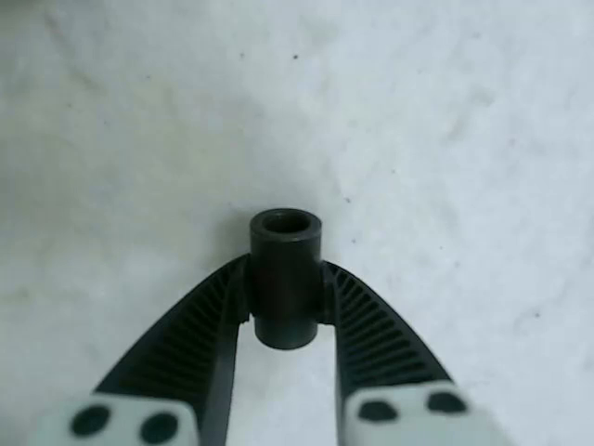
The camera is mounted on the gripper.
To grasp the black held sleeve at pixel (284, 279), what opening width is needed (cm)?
1.9 cm

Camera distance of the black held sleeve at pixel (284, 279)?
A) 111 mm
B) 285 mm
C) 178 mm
A

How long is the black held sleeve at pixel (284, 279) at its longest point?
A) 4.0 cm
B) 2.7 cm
A

